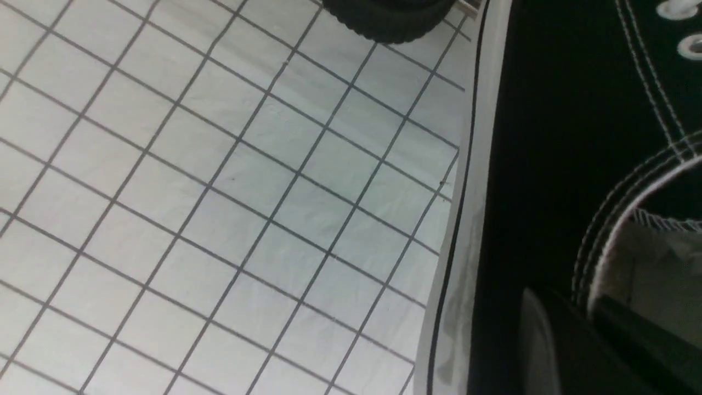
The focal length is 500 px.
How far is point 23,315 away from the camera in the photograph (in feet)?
1.068

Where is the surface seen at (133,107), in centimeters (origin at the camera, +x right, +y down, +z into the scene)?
(-15.1, -6.6, 34.6)

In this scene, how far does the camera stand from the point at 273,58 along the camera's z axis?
36.5cm

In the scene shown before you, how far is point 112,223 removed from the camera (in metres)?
0.338

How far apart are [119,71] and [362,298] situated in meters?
0.232

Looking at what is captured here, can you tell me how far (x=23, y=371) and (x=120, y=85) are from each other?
0.200 m

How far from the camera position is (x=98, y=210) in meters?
0.338

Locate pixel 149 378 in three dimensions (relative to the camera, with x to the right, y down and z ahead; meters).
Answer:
(-0.135, 0.118, 0.334)

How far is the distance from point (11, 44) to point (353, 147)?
24.4 centimetres

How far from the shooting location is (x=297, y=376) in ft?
1.139

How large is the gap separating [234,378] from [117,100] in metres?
0.208

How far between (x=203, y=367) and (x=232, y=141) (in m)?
0.157

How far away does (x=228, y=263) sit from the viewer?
34.5 centimetres

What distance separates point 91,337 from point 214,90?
0.611 ft

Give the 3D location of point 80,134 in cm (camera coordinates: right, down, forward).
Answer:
(-18.4, -4.6, 34.0)

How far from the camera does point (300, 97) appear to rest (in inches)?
14.38

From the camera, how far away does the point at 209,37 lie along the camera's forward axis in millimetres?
359

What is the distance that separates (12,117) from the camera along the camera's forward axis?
334 mm
